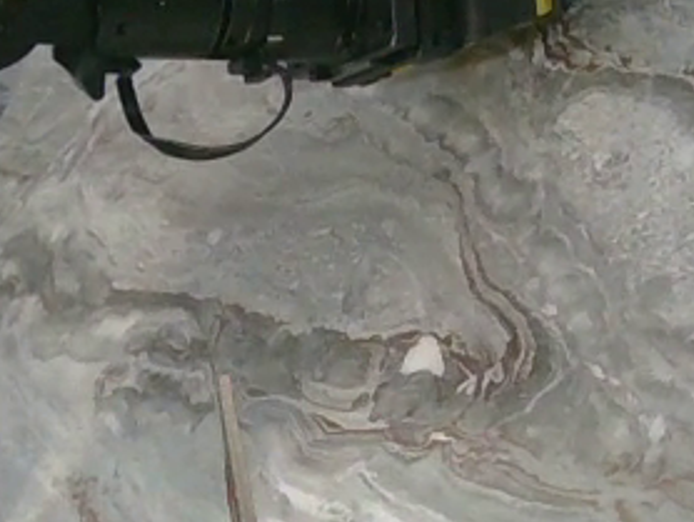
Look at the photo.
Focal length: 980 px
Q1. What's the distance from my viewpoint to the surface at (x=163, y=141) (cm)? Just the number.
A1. 56.6

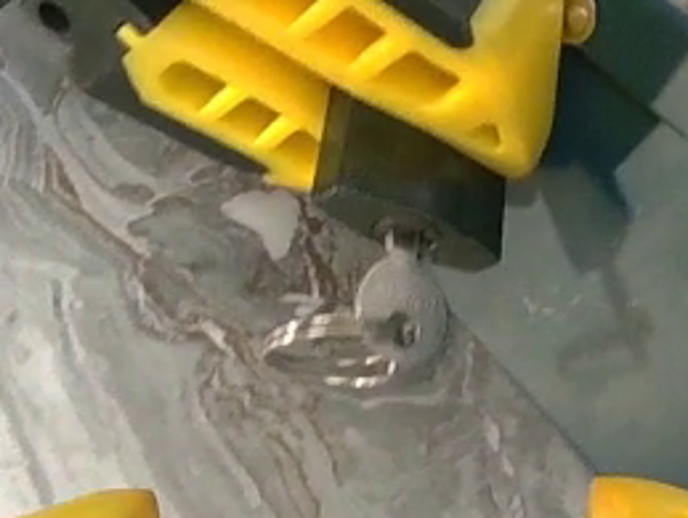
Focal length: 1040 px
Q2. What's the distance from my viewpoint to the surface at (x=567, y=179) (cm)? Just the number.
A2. 17.3

